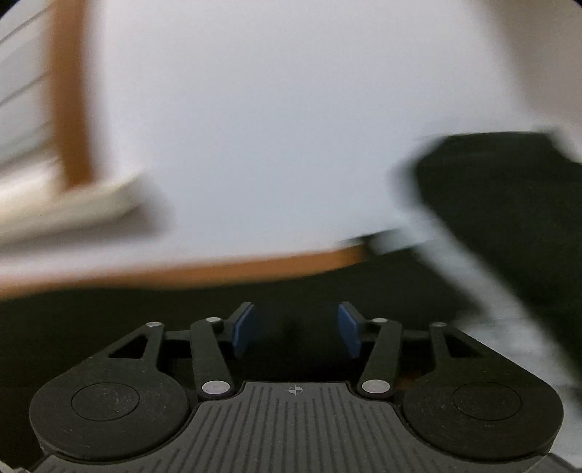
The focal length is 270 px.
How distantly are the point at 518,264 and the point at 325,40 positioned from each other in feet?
0.88

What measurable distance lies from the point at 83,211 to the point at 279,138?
21.6cm

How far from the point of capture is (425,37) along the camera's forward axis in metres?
0.22

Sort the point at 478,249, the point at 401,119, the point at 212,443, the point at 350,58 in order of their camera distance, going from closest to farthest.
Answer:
the point at 212,443 → the point at 478,249 → the point at 350,58 → the point at 401,119

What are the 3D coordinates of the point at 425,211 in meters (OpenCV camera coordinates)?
(0.148, -0.037, 0.287)

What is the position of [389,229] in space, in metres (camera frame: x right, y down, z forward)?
(0.120, -0.019, 0.341)

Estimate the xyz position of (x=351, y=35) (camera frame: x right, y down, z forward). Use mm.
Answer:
(56, -216, 216)

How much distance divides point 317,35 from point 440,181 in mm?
198

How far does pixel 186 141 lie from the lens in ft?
0.79

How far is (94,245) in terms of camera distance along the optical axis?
267mm

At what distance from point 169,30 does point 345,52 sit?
0.18 m

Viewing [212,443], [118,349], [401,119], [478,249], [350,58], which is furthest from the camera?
[401,119]

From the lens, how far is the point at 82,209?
208mm

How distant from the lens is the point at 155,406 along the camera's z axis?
45 millimetres

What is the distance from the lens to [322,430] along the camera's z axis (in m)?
0.04

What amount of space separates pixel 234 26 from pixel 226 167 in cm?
14.8

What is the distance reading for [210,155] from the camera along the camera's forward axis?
0.26 meters

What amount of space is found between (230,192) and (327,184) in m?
0.11

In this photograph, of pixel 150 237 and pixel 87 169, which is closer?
pixel 87 169

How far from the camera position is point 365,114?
265mm

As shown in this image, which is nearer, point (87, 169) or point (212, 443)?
point (212, 443)

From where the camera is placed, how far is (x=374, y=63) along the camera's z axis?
0.24m

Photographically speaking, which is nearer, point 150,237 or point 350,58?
point 350,58
